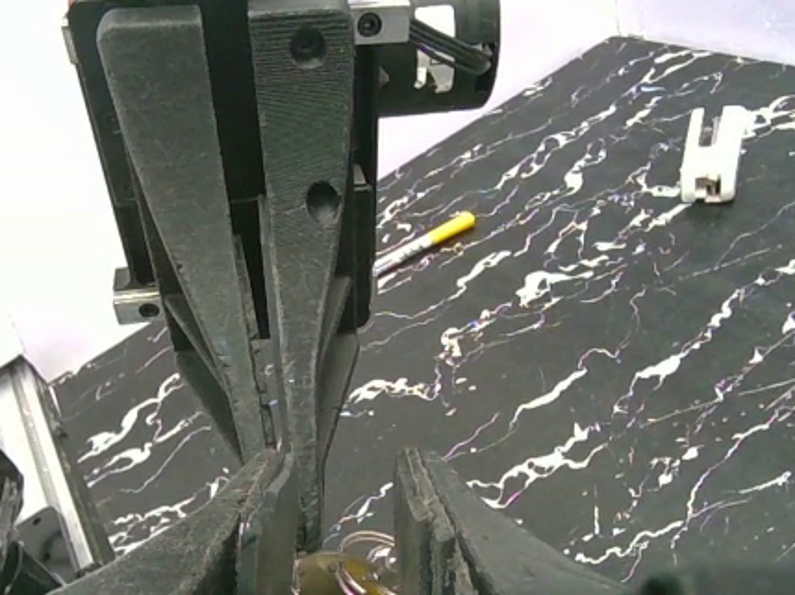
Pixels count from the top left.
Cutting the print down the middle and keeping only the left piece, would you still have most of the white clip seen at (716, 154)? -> no
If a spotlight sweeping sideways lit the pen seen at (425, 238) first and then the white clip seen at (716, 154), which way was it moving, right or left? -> right
